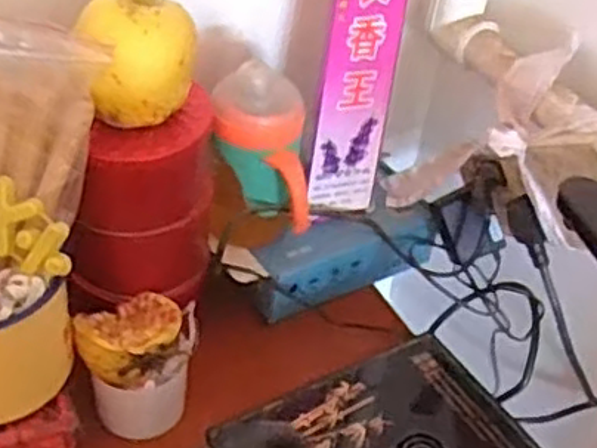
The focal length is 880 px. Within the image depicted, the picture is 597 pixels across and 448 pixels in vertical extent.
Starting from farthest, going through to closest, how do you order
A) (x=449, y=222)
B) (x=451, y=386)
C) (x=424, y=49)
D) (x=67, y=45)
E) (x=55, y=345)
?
1. (x=424, y=49)
2. (x=449, y=222)
3. (x=451, y=386)
4. (x=55, y=345)
5. (x=67, y=45)

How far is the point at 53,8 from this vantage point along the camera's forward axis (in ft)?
1.89

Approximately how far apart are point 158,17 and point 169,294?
20.1 cm

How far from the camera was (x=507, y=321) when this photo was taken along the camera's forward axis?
730 millimetres

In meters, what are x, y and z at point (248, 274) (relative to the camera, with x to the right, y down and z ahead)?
(-0.037, 0.037, 0.648)

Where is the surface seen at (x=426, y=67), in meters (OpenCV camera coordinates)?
(0.118, -0.144, 0.812)

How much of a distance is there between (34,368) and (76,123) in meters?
0.16

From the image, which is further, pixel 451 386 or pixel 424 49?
pixel 424 49

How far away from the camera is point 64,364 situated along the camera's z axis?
1.786 ft

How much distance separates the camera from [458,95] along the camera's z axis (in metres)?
0.83

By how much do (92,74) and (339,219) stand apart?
10.59 inches

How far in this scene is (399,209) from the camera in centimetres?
71.9

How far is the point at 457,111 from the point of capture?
2.755 ft

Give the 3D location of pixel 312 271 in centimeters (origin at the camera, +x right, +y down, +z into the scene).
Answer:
(1.1, 3.6, 66.9)

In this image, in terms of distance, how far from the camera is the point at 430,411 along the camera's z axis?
29.31 inches

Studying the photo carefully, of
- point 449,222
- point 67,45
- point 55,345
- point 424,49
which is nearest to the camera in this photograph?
point 67,45

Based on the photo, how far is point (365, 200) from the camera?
70.7 cm

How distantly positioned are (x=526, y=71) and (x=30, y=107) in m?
0.34

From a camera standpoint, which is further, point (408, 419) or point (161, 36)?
point (408, 419)

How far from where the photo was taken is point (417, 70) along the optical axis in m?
0.81

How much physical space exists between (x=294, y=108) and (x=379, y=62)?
0.08 metres

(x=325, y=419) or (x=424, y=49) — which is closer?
(x=325, y=419)
